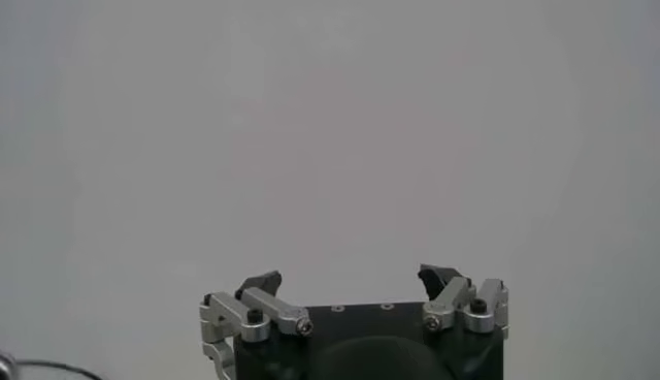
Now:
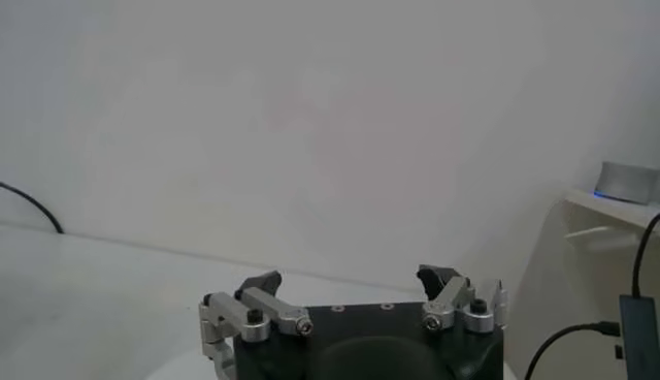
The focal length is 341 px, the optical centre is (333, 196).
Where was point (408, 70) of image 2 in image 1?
[470, 189]
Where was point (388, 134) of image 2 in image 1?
[459, 263]
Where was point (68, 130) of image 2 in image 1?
[123, 300]
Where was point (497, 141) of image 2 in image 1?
[601, 253]
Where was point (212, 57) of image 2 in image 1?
[253, 208]
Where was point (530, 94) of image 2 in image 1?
[632, 191]
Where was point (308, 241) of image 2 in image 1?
out of view
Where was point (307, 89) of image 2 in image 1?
[357, 226]
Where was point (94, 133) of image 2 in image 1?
[146, 300]
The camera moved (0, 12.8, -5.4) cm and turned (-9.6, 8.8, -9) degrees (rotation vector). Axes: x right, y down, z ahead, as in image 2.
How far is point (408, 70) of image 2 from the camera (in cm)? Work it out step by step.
In image 1: (470, 189)
Lens distortion: small
Without the rotation = (470, 189) rotated by (9.6, -8.8, 9) degrees = (417, 150)
Shift in y = 150 - 70 = 80 px
Pixels from centre = 150 - 196 = -46 px
Depth = (focal length × move down - pixels from centre × move ahead) / shift = (341 × 12.8 - (-46) × (-5.4)) / 80 = (4364.8 - 248.4) / 80 = 4116.4 / 80 = 51.5 cm
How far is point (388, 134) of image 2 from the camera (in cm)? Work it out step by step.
In image 1: (459, 263)
Lens distortion: small
Without the rotation = (459, 263) rotated by (9.6, -8.8, 9) degrees = (394, 217)
Shift in y = 217 - 134 = 83 px
Pixels from centre = 217 - 196 = 21 px
Depth = (focal length × move down - pixels from centre × move ahead) / shift = (341 × 12.8 - 21 × (-5.4)) / 83 = (4364.8 - (-113.4)) / 83 = 4478.2 / 83 = 54.0 cm
